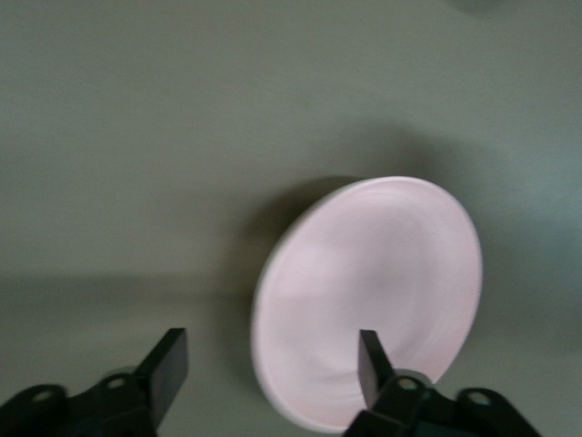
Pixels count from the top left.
the pale pink plate at (373,299) side-to-side offset: right by 7 cm
camera range to the pale pink plate at (373,299): 26 cm
